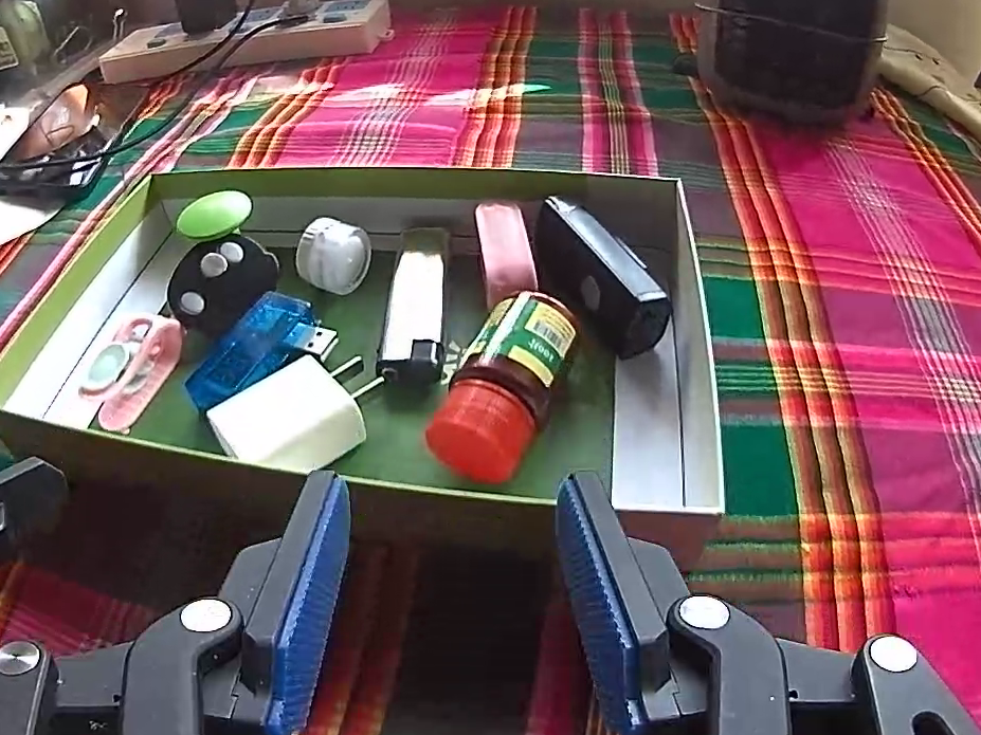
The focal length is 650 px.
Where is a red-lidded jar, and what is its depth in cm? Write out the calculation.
Location: (494, 407)
Opposite edges: (461, 363), (549, 407)
Apparent size = sqrt((549 - 461)^2 + (407 - 363)^2) = 98 px
Physical size ≈ 2.9 cm
Distance from the camera = focal length * physical size / apparent size = 650 * 2.9 / 98 = 19.2 cm
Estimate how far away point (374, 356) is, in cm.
23.6
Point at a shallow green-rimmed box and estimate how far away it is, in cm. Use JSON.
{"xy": [641, 421], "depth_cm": 20.5}
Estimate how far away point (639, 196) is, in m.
0.249
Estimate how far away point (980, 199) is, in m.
0.290
